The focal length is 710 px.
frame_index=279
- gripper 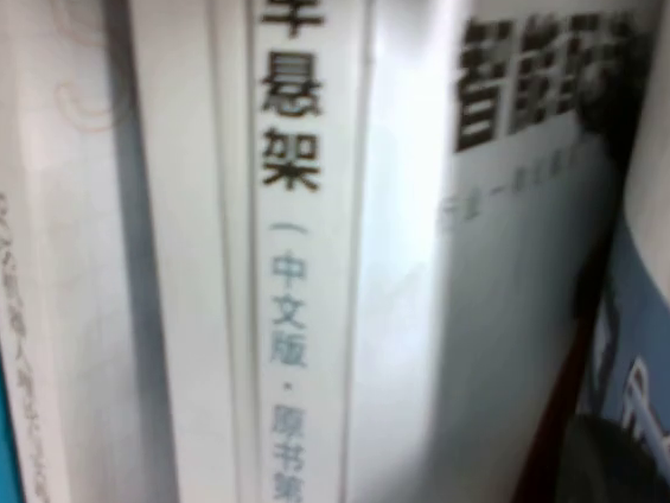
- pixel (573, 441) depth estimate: 108 millimetres
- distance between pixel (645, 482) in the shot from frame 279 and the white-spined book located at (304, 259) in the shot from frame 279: 51 millimetres
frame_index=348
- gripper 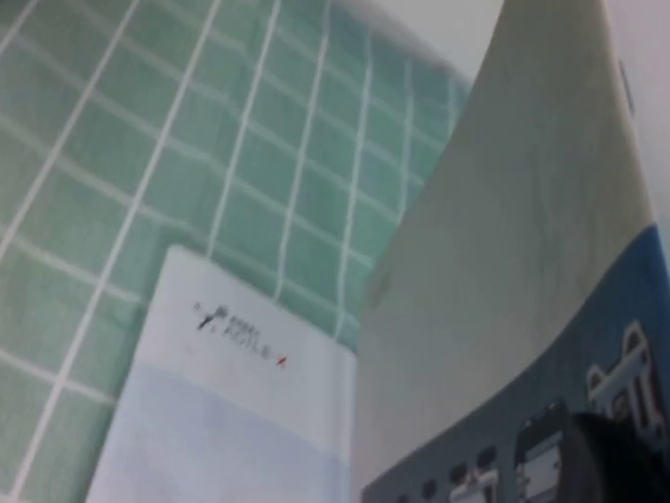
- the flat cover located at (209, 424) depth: 314 millimetres
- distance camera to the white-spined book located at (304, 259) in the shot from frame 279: 95 millimetres
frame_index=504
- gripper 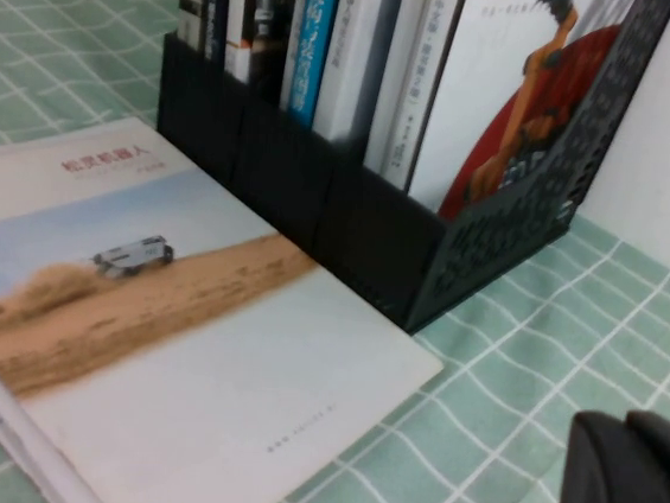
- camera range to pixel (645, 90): 590 millimetres
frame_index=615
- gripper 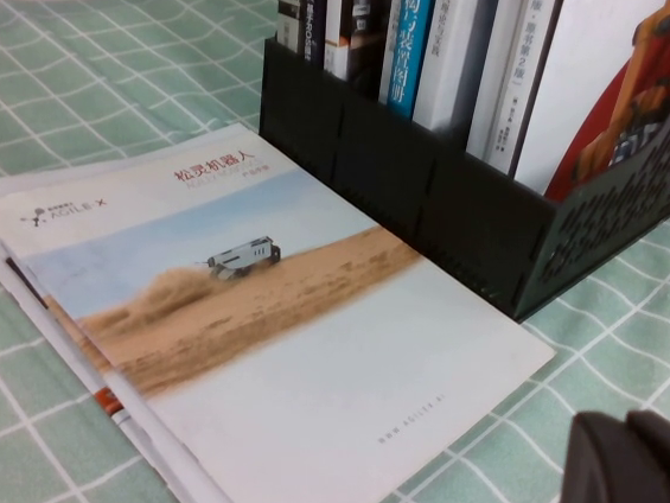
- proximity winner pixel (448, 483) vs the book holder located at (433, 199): Pixel (448, 483)
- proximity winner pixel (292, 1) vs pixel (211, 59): Pixel (292, 1)
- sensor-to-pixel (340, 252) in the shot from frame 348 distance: 456 millimetres
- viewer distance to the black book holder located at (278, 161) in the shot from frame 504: 498 millimetres
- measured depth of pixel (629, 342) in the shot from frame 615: 471 millimetres
